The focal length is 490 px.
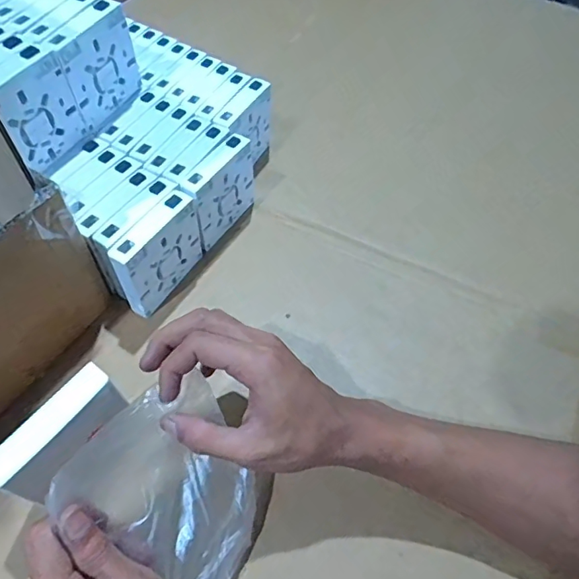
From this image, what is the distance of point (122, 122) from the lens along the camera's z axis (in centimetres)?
48.0

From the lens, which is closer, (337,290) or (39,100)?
(39,100)

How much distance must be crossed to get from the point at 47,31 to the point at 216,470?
1.244ft

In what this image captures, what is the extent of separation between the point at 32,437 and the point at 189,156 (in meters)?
0.266

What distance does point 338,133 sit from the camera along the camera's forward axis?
106.5cm

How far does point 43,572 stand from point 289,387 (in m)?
0.156

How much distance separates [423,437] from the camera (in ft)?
1.072

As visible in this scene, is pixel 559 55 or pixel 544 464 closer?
pixel 544 464

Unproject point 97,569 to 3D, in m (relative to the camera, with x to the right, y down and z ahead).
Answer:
(-0.102, 0.149, 0.274)

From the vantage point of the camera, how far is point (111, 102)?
0.474 meters

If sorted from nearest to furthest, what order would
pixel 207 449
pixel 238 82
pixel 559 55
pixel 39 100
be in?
1. pixel 207 449
2. pixel 39 100
3. pixel 238 82
4. pixel 559 55

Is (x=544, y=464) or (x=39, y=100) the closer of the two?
(x=544, y=464)

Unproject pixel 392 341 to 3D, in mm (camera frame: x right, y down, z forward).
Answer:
(95, 47, 451)

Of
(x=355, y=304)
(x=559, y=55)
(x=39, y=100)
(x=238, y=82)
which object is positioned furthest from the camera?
(x=559, y=55)

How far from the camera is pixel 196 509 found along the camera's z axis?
12.73 inches

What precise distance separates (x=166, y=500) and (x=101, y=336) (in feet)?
0.588

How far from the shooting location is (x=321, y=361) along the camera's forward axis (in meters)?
0.441

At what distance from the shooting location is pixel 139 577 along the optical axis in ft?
0.923

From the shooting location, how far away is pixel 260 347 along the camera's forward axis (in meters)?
0.310

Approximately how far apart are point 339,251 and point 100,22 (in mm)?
305

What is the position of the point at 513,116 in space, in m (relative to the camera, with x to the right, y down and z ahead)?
(0.361, -0.279, 0.768)

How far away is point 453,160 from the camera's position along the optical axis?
92.3 cm

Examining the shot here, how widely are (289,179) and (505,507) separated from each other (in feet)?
1.247
